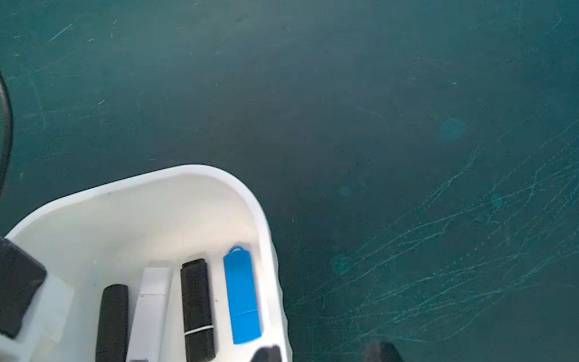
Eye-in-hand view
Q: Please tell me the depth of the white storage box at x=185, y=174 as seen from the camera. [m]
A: ~0.226 m
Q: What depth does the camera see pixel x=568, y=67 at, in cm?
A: ~26.5 cm
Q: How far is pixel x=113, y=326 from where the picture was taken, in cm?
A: ~25.7 cm
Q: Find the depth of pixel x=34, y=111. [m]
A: ~0.356 m
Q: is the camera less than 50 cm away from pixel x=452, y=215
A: yep
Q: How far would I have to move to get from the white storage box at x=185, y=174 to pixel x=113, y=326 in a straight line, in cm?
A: ~11.0 cm
